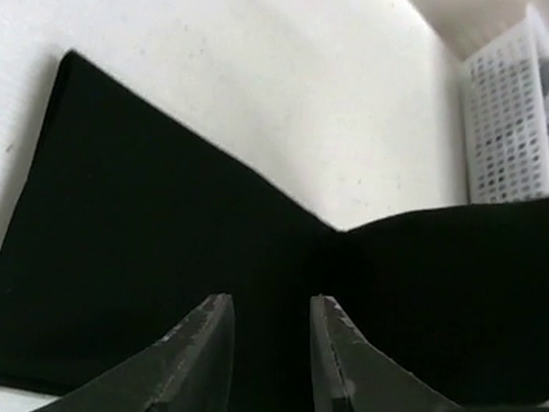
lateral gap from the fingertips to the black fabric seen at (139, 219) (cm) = 7.1 left
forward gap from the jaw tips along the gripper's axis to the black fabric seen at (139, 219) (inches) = 4.8
